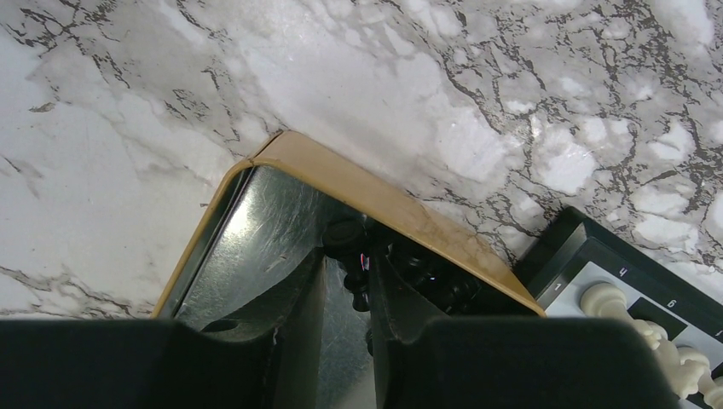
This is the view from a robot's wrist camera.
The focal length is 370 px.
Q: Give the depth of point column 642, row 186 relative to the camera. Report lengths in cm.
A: 15.9
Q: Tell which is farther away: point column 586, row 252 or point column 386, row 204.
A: point column 586, row 252
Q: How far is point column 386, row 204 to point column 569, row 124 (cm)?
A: 8.6
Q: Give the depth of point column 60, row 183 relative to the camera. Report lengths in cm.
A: 14.6
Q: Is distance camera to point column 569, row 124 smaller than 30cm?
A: Yes
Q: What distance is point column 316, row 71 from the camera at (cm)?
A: 13.7
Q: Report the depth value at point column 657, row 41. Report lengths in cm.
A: 13.9
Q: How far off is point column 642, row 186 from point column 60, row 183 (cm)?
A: 24.3
